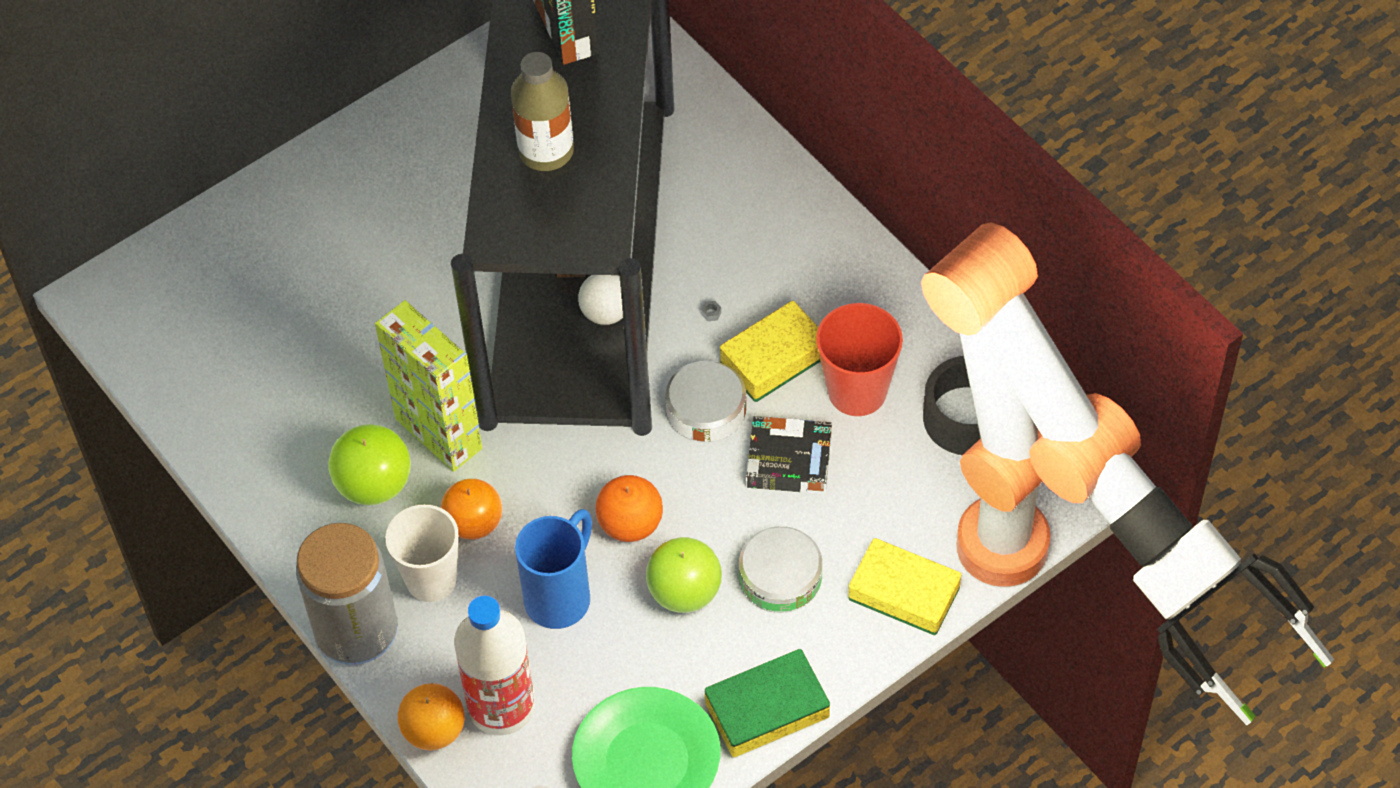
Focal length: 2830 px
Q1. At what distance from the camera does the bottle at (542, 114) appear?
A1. 2.74 m

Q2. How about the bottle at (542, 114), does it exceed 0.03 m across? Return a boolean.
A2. true

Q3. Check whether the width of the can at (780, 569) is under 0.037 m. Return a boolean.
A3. false

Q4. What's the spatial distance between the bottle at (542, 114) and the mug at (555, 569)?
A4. 0.48 m

